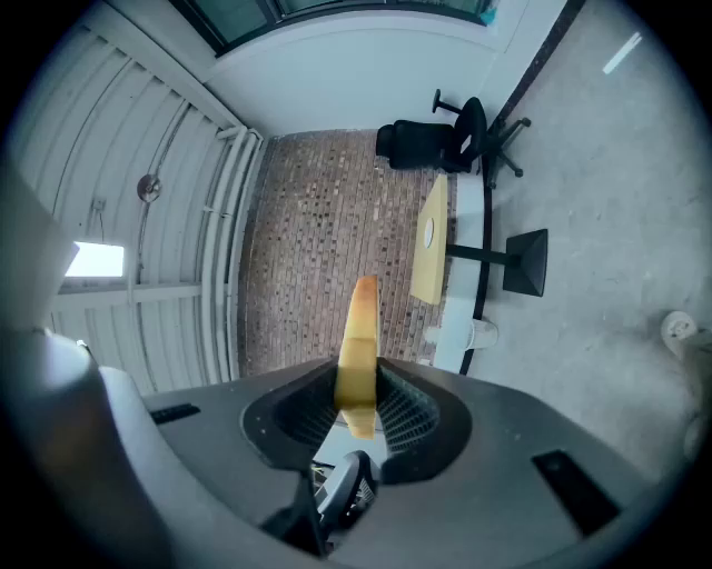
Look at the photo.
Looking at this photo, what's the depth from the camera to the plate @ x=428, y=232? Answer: roughly 86.4 cm
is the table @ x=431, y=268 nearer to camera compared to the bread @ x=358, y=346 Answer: no
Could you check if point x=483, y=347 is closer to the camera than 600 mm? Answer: no
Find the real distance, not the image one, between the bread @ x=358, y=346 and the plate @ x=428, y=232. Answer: roughly 90.6 cm
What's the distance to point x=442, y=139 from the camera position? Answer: roughly 113.0 cm
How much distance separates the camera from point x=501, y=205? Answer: roughly 118.0 cm
